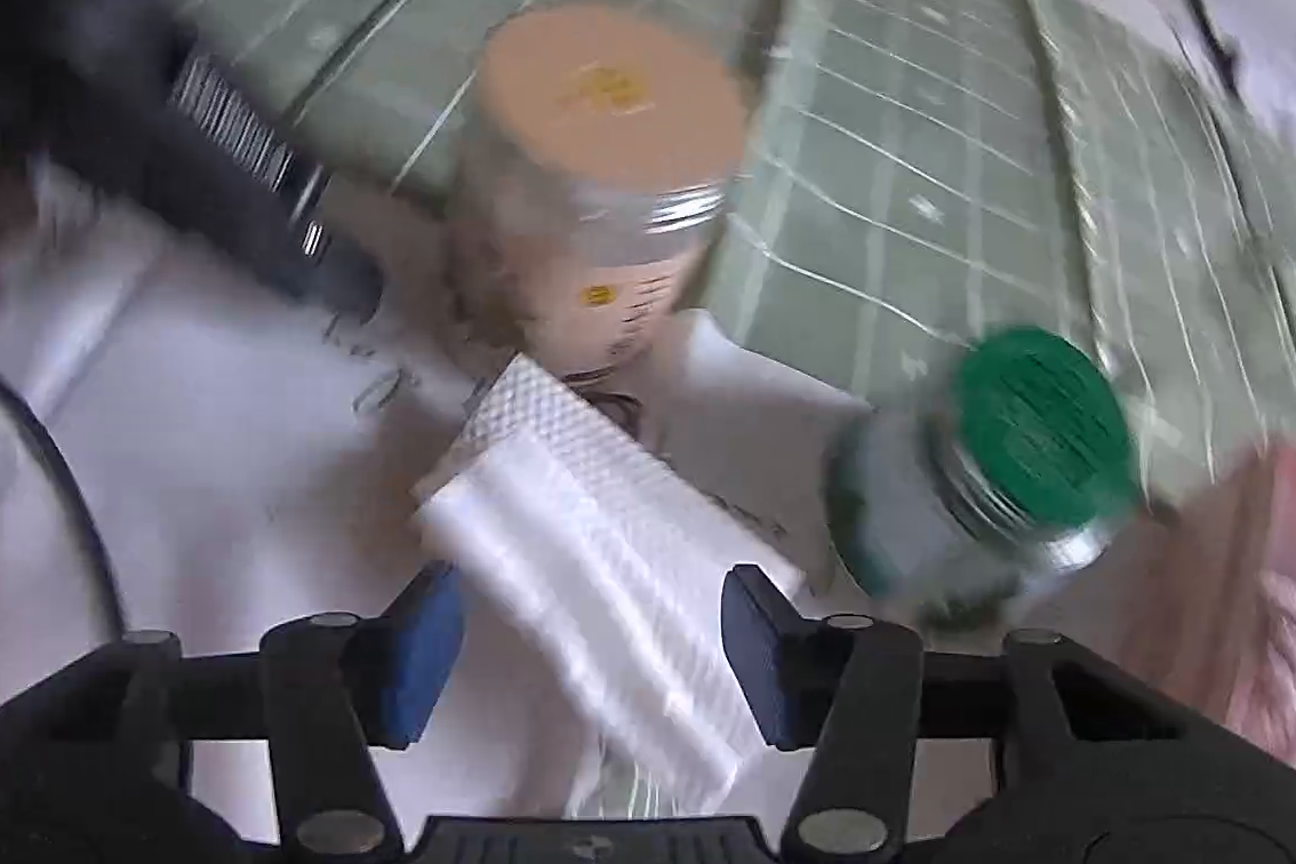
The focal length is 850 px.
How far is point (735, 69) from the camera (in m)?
0.386
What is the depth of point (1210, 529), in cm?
25.6
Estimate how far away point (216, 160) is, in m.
0.148
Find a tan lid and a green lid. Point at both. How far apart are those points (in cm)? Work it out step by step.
Tan lid: pixel (601, 96), depth ≈ 20.4 cm
Green lid: pixel (1039, 421), depth ≈ 21.0 cm
Offset across the image ≈ 14.5 cm
Depth offset = 21.0 - 20.4 = 0.6 cm
Total distance = √(offset across the image² + depth offset²) = √(14.5² + 0.6²) = 14.5 cm
